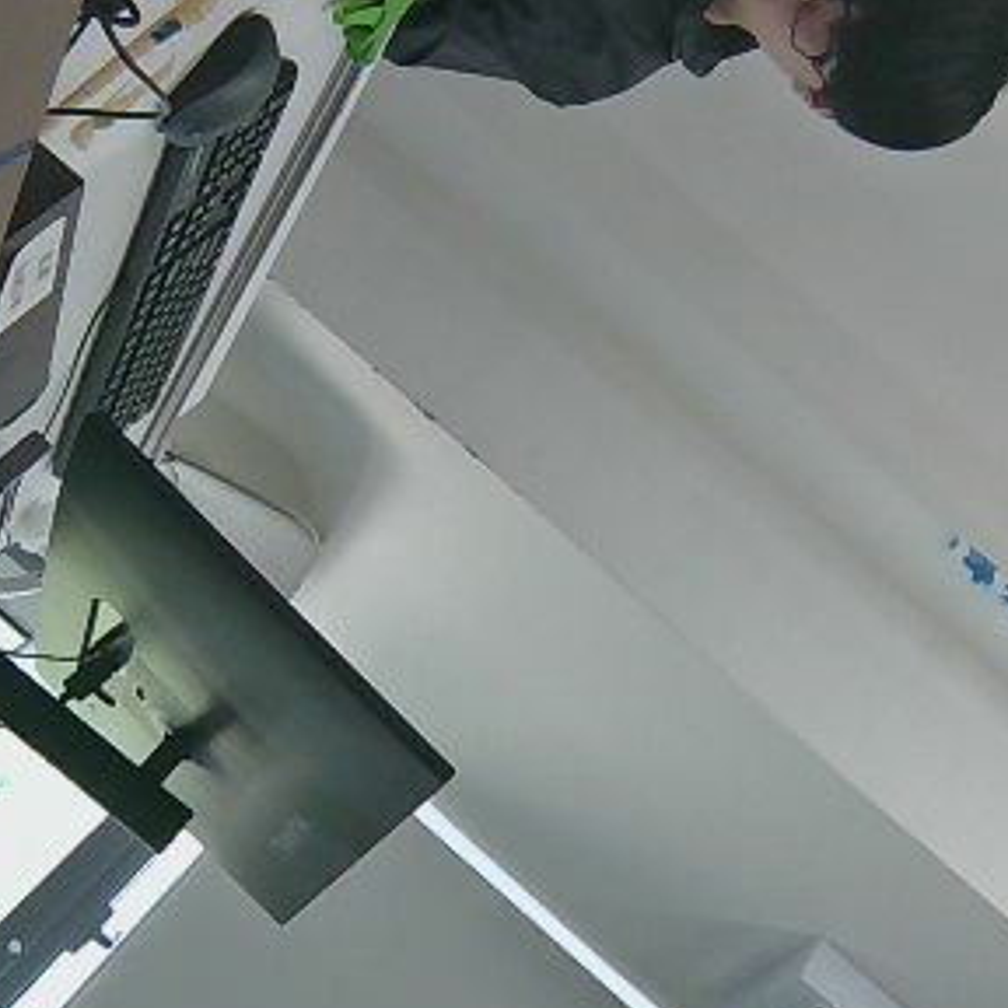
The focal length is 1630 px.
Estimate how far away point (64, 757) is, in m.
1.18
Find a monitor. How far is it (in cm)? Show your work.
Location: (176, 649)
Opposite edges: (52, 528), (369, 849)
Size in the image = √((369 − 52)² + (849 − 528)²) = 451 px
Real size ≈ 31.3 cm
Depth = focal length × real size / size in the image = 1630 × 31.3 / 451 = 113.1 cm
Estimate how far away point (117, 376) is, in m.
1.39
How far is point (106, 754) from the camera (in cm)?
118.2
